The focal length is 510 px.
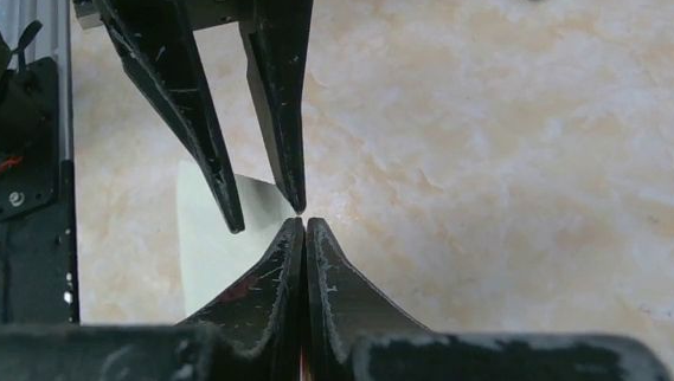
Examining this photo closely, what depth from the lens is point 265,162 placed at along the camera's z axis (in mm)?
451

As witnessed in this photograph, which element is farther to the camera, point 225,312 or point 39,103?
point 39,103

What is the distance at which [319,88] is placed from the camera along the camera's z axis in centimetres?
47.7

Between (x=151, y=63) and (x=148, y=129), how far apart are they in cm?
38.7

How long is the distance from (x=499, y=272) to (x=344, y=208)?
0.415 ft

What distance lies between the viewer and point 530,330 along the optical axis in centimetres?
35.1

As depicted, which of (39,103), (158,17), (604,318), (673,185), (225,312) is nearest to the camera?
(225,312)

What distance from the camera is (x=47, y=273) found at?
44.2cm

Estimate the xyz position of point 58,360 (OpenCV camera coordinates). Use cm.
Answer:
(-1.8, 1.1, 3.2)

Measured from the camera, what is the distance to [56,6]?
616 mm

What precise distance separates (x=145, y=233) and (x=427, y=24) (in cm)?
32.4

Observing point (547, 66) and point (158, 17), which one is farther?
point (547, 66)

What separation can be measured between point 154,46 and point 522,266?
0.311m

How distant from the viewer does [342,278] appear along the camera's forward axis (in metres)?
0.099

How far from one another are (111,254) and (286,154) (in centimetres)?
33.8

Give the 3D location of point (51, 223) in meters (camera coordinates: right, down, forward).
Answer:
(-0.264, 0.030, 0.465)

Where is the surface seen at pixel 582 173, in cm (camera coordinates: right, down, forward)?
(18.5, -1.3, 39.1)

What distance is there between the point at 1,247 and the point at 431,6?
1.523ft

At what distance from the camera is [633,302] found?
0.346 meters

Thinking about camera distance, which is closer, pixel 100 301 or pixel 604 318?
pixel 604 318

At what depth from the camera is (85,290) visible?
43.0 cm

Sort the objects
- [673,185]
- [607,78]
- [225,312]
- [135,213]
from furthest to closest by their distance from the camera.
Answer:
[135,213] > [607,78] > [673,185] > [225,312]

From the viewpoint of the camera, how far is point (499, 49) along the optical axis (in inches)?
17.97
